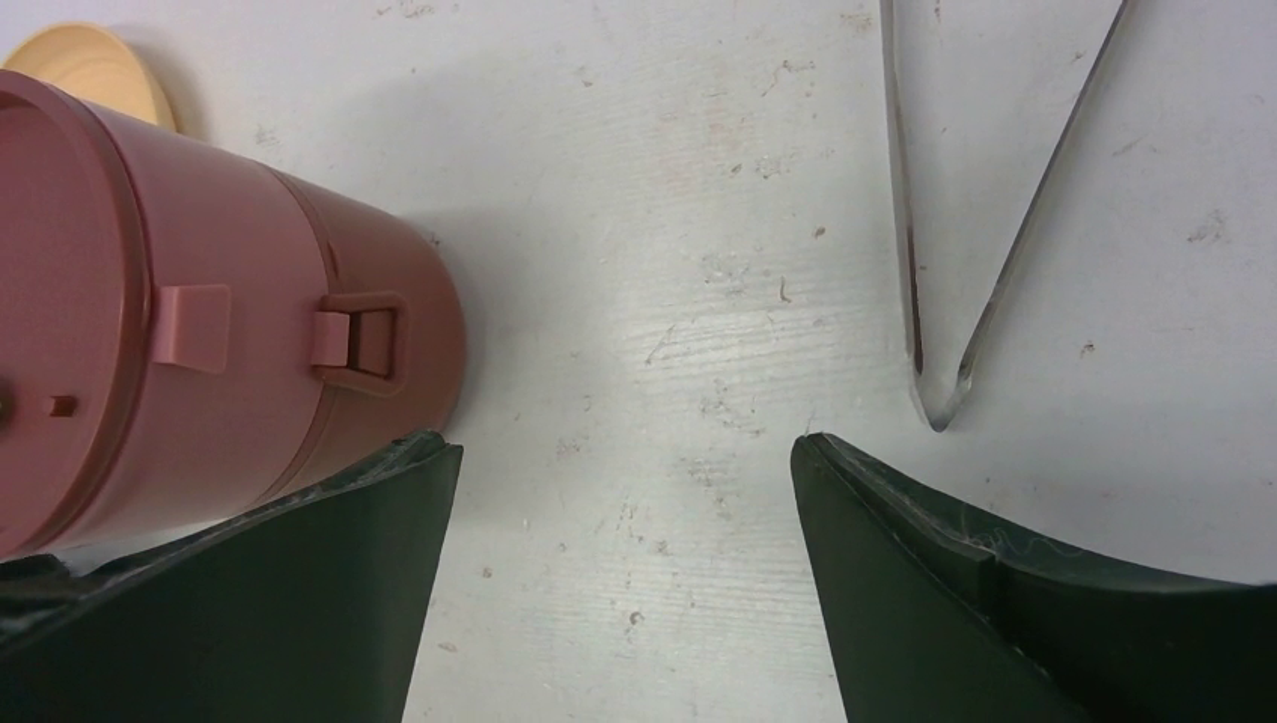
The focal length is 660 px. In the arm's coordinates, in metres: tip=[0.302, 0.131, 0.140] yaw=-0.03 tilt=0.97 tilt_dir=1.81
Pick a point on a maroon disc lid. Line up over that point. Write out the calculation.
Maroon disc lid: at (73, 247)
Where the gripper would land: (741, 419)
Gap right in the picture ≈ -0.159 m
Gap up in the picture ≈ 0.051 m
Picture right, in the arm's axes = (cos(yaw), sin(yaw)) = (cos(-0.03), sin(-0.03)) = (1.000, -0.030)
Picture up, in the arm's axes = (-sin(yaw), cos(yaw)) = (0.030, 1.000)
Move = gap right × picture right + gap up × picture up = -0.159 × (1.000, -0.030) + 0.051 × (0.030, 1.000) = (-0.157, 0.056) m
Target = tip + move = (0.302, 0.131) + (-0.157, 0.056) = (0.145, 0.187) m
Length of the move = √((-0.157)² + 0.056²) = 0.167 m
Lined up before the move (within 0.02 m)? 0.167 ≥ 0.02, so no
